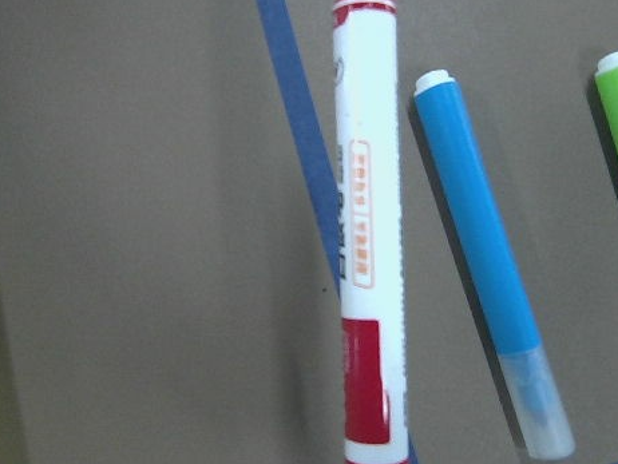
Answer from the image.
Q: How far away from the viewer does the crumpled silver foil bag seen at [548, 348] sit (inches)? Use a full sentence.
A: I can't tell, because I don't see any crumpled silver foil bag.
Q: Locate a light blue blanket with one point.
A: I don't see any light blue blanket in this image.
Q: Tell me the distance from the camera to the red pen seen at [367, 289]. I need it in inches. Tell me briefly.
A: Close to 5.2 inches.
Q: Depth of the surface at [585, 356] from the viewer (inches)? Tell me briefly.
A: I'd say 8.4 inches.
Q: Could you estimate how far the surface at [141, 19] is from the camera (inches)? Tell me briefly.
A: It's about 8.6 inches away.
